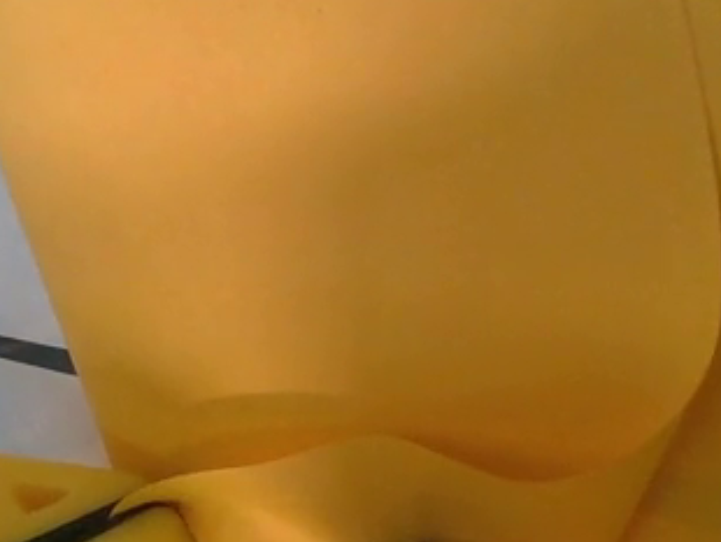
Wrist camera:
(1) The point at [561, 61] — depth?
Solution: It's about 6.5 centimetres away.
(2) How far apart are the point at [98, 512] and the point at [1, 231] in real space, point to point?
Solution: Around 4.4 centimetres.
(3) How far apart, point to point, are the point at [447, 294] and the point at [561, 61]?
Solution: roughly 2.3 centimetres
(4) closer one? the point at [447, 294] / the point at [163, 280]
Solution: The point at [447, 294] is closer.
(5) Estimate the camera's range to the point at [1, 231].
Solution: I'd estimate 13.0 centimetres.
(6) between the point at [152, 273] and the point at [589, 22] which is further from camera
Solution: The point at [152, 273], I'd say.
